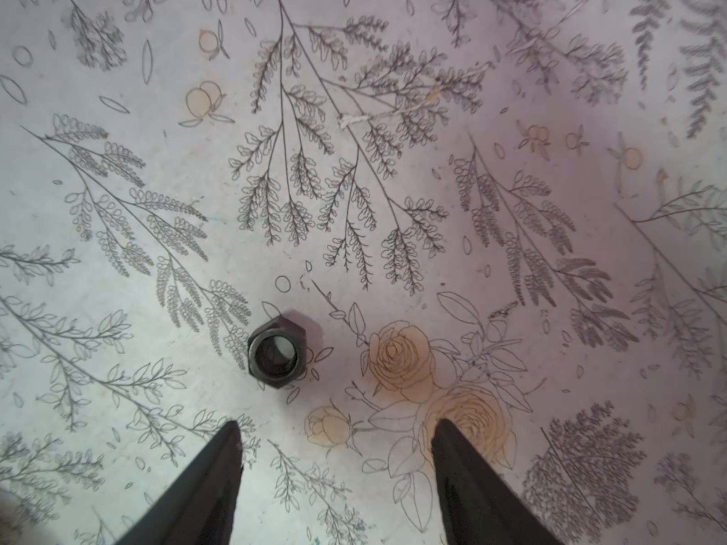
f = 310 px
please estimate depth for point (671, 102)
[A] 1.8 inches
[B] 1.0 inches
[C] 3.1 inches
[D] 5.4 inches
[D] 5.4 inches
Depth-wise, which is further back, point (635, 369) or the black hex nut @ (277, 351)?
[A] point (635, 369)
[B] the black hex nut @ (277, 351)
[A] point (635, 369)
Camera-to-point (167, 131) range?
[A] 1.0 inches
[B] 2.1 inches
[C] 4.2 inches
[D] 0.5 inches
[C] 4.2 inches
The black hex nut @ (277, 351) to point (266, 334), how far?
0.6 inches
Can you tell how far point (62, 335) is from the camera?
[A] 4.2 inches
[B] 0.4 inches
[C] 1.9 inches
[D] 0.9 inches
[A] 4.2 inches
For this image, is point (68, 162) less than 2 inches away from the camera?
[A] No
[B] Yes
[A] No
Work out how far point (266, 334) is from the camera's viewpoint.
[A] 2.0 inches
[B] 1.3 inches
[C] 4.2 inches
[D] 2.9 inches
[C] 4.2 inches
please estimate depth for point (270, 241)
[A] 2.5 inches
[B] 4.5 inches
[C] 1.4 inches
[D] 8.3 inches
[B] 4.5 inches
